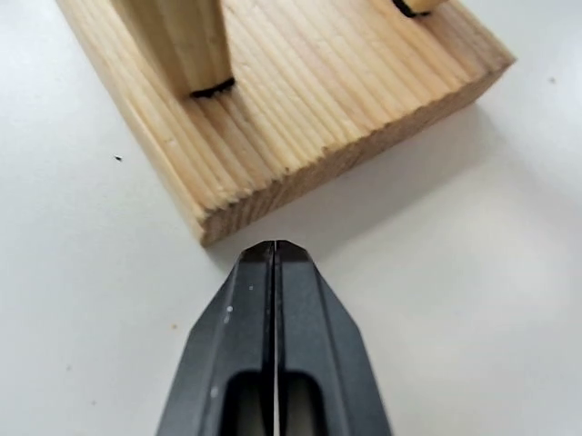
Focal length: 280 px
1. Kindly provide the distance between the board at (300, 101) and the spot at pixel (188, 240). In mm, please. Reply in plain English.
Taking depth into account, the board at (300, 101) and the spot at pixel (188, 240) are 62 mm apart.
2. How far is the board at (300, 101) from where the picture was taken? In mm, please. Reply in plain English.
The board at (300, 101) has a depth from the camera of 96 mm.
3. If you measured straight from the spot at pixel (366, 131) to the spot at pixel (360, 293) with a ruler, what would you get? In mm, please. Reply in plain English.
Measured point to point, the spot at pixel (366, 131) and the spot at pixel (360, 293) are 56 mm apart.
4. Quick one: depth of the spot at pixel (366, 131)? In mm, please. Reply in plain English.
The spot at pixel (366, 131) appears at a camera distance of 94 mm.
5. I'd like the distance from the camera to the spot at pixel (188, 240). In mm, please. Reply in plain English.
The spot at pixel (188, 240) lies at roughly 96 mm from the camera.
